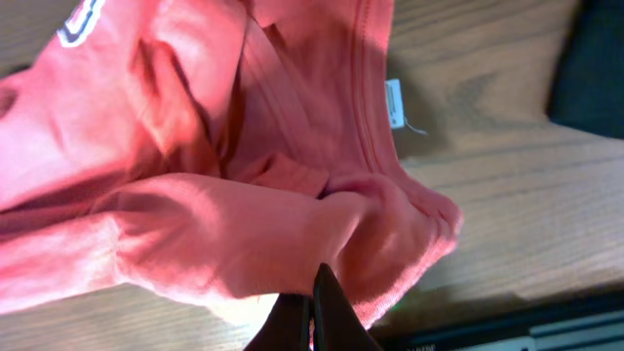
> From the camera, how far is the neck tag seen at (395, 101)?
21.4 cm
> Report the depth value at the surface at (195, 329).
28.7 cm
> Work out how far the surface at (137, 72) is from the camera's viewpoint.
19.4 cm
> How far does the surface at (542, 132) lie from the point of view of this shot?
22.0 cm
